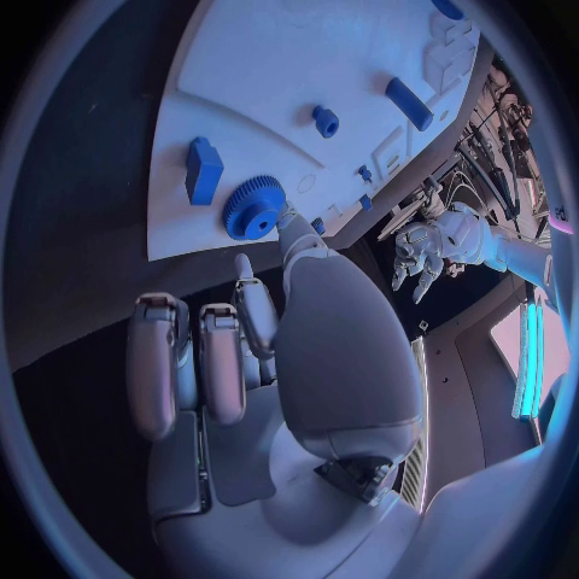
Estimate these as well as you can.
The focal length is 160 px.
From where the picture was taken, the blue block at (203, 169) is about 0.06 metres away.
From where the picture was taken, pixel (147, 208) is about 0.09 metres away.
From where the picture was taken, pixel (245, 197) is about 0.12 metres away.
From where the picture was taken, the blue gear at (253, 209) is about 0.12 metres away.
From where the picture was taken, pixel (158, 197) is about 0.08 metres away.
